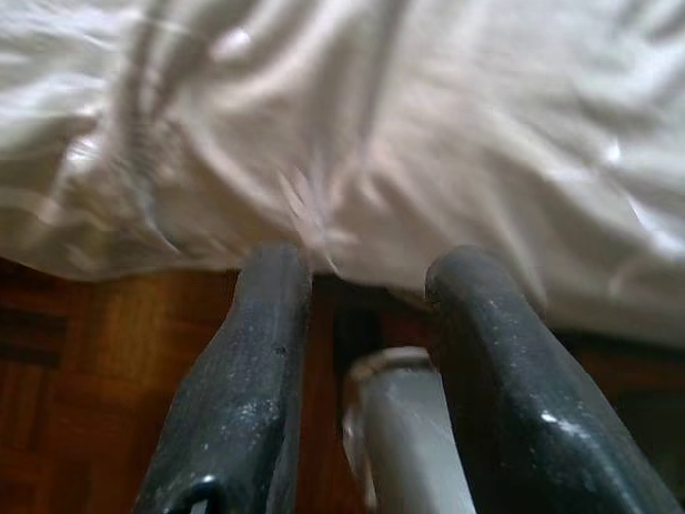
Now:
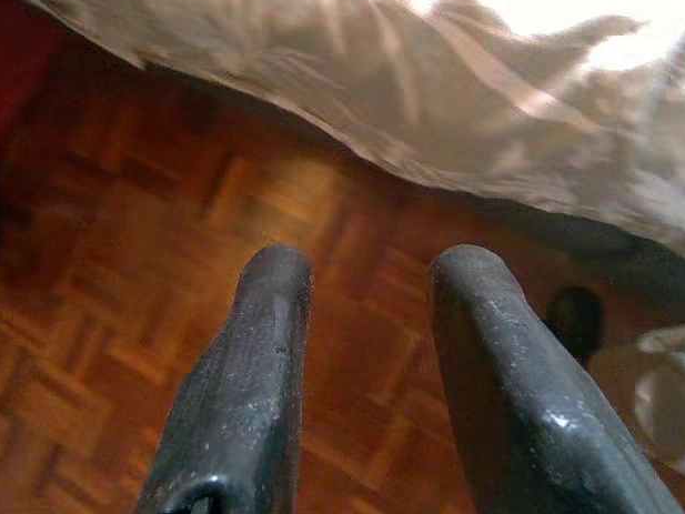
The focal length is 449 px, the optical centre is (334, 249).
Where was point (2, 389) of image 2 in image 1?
out of view
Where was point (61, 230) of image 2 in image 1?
out of view
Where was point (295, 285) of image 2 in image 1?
on the gripper
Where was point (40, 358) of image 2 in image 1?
out of view
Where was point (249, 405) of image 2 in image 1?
on the gripper
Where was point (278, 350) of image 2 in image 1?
on the gripper
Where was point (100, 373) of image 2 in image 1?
out of view
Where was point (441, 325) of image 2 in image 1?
on the gripper
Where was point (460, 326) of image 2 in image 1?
on the gripper
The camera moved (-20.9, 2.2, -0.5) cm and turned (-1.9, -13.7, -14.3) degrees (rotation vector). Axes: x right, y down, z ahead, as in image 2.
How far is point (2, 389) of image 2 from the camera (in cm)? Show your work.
Match in image 1: out of view, so can't triangulate
Depth by eye ~ 90.9 cm
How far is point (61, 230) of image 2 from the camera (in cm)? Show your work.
Match in image 1: out of view, so can't triangulate
Depth by eye ~ 89.4 cm
